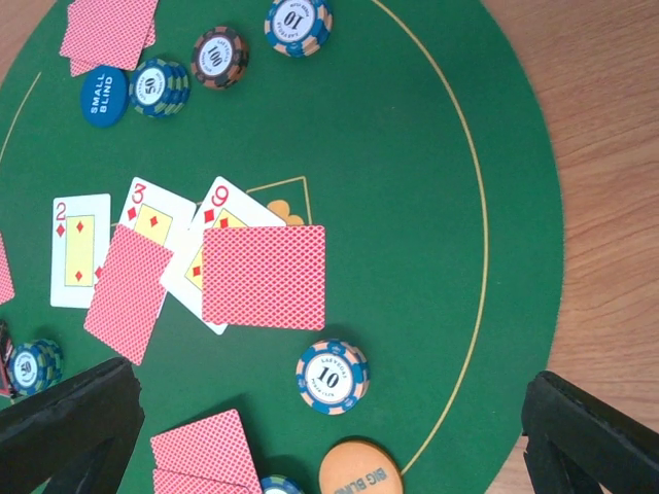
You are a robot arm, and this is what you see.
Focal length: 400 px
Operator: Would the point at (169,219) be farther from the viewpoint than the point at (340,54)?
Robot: Yep.
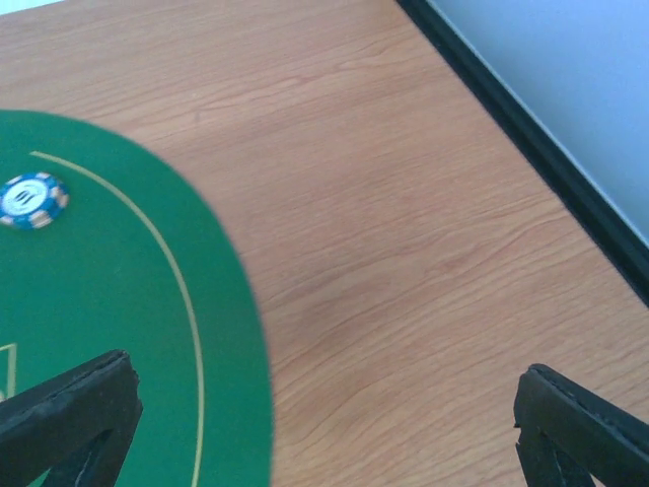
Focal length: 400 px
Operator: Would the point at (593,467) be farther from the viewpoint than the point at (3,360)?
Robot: Nope.
